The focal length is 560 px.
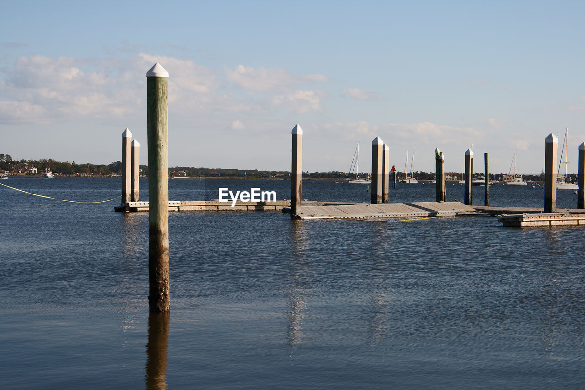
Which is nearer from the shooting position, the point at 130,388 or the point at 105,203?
the point at 130,388

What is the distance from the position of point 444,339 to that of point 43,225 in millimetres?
31000

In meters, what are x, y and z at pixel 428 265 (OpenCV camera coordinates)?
(4.81, 2.50, 19.78)

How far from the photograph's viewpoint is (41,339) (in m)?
10.1

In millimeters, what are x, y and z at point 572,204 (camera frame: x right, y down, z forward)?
(39623, 1356, 79250)

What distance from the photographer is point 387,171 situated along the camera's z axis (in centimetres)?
4041

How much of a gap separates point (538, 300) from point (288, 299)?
20.8 feet

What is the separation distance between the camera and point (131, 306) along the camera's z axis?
12.9 meters

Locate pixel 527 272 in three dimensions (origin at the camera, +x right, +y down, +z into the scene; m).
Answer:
(7.91, 2.60, 18.91)

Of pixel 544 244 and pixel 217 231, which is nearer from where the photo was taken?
pixel 544 244

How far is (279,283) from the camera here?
15.9 meters

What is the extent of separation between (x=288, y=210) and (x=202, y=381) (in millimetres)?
28583

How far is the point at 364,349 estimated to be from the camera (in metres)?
9.88

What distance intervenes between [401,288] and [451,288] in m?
1.45

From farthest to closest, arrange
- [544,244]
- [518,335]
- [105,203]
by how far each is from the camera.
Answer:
1. [105,203]
2. [544,244]
3. [518,335]

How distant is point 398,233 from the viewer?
101ft

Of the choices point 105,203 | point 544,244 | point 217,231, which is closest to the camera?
point 544,244

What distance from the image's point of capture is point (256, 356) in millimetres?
9438

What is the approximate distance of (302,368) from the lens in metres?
8.91

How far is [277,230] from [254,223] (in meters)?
4.48

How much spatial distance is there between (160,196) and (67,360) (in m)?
3.67

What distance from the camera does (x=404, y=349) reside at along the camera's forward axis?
9.91 metres

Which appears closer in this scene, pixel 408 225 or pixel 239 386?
pixel 239 386
